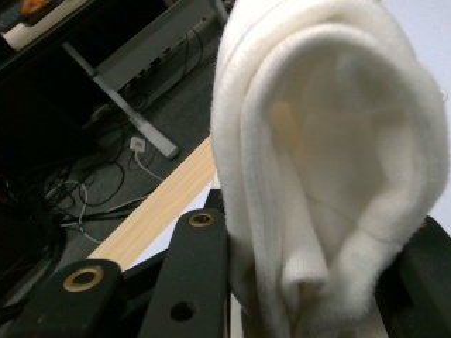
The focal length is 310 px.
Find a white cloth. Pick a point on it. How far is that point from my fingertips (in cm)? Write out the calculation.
Where the fingertips would meet: at (295, 186), depth ~ 11.2 cm
White cloth: at (319, 192), depth ~ 7.9 cm
Ahead = object depth - fingertip depth = 7.9 - 11.2 = -3.3 cm
Right of the fingertips ~ 0.3 cm
Down from the fingertips ~ 0.0 cm
Total distance = sqrt(ahead**2 + right**2 + down**2) = sqrt((-3.3)**2 + 0.3**2 + 0.0**2) = 3.3 cm
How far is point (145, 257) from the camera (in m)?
0.41
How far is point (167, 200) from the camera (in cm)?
48.2
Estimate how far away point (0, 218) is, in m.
1.19
